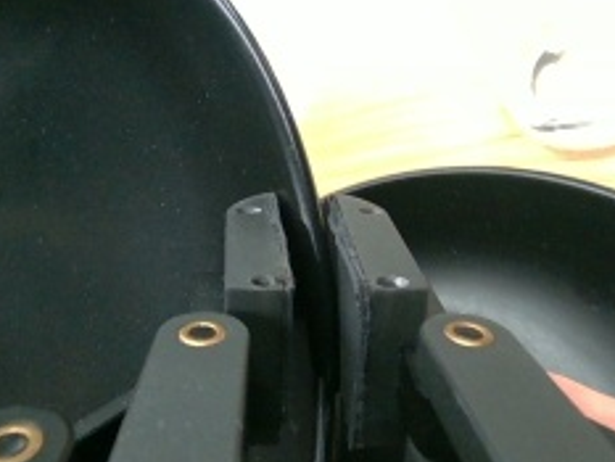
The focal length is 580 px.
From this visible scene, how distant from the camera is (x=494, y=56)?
25.4 cm

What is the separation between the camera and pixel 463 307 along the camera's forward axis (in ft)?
0.610

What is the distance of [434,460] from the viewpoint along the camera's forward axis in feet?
0.233

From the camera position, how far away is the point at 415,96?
26.8 centimetres

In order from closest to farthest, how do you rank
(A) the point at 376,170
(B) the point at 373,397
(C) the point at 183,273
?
(B) the point at 373,397 < (C) the point at 183,273 < (A) the point at 376,170

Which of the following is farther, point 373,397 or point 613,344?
point 613,344

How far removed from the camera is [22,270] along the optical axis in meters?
0.193

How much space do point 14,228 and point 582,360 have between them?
0.184 m

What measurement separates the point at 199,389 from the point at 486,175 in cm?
13.7

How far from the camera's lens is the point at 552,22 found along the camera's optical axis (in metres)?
0.247

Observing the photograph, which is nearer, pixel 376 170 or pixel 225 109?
pixel 225 109

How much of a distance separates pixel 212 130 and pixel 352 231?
0.175 ft

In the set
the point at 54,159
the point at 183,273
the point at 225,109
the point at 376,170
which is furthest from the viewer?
the point at 376,170

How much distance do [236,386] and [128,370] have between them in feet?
0.379

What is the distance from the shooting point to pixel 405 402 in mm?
78

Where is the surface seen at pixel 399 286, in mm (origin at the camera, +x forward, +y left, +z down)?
(76, -12, 7)

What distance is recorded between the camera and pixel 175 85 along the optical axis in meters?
0.141

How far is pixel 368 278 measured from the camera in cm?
7.7

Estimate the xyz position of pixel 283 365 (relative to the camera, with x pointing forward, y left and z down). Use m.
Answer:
(0.077, 0.003, 0.018)

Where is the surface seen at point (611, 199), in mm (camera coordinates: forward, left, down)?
(152, -76, -8)

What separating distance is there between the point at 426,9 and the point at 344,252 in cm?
24.8

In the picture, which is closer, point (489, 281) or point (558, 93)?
point (489, 281)

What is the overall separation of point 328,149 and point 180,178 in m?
0.142
